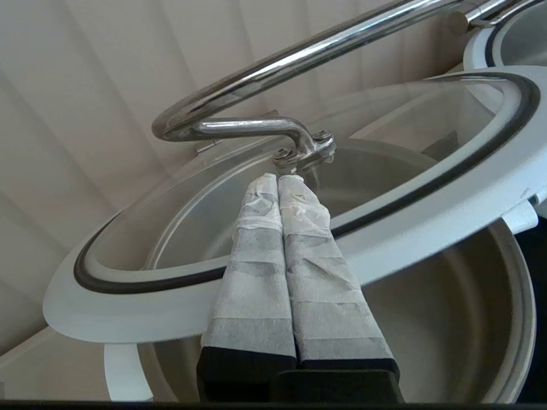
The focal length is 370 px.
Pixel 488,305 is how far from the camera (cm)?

30.3 centimetres

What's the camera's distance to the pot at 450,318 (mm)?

337 millimetres

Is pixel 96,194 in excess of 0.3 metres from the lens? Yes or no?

Yes

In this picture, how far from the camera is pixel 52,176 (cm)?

35.0 centimetres

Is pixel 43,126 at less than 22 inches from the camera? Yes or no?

Yes

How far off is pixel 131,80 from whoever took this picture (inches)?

13.3 inches

